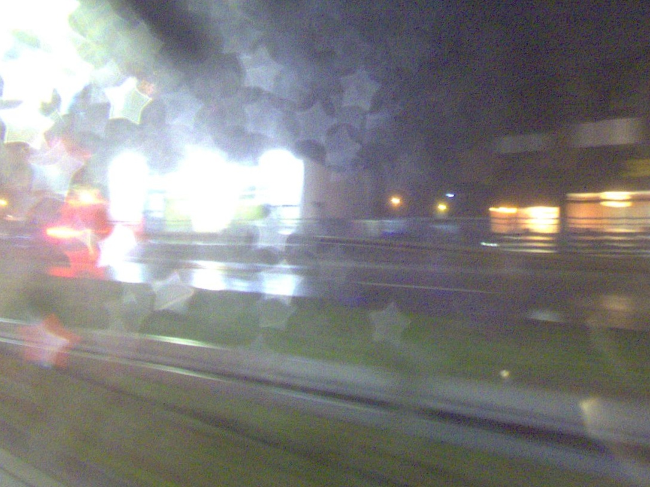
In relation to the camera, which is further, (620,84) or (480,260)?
(620,84)

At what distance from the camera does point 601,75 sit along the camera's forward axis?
24.5 m

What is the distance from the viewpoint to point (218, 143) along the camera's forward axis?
21.1 meters

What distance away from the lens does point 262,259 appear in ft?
62.5

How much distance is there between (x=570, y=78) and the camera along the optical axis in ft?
82.3

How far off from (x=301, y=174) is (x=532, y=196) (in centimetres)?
1560

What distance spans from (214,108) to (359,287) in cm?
1147

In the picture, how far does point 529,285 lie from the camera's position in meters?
12.4

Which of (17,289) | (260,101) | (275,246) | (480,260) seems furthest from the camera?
(275,246)

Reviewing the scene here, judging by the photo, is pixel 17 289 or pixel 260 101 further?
pixel 260 101

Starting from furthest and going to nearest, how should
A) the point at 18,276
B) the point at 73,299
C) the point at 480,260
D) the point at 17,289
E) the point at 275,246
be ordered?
the point at 275,246 > the point at 480,260 > the point at 18,276 > the point at 17,289 > the point at 73,299

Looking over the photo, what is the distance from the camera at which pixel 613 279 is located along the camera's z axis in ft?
43.3

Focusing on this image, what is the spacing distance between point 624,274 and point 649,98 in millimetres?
13680

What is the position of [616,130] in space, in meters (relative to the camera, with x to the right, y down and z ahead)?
(11.78, -4.46, 24.37)

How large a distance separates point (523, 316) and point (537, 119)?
747 inches

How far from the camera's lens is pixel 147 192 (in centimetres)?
4182

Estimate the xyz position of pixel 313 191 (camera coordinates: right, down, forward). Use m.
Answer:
(-0.80, -3.28, 38.61)

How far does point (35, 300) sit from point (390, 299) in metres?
6.24

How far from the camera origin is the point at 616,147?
24.3 meters

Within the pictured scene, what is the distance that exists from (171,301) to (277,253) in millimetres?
9963

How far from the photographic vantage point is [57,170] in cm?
2478

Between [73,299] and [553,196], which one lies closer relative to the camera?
[73,299]

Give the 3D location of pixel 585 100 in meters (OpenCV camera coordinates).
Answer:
(10.72, -5.79, 24.81)
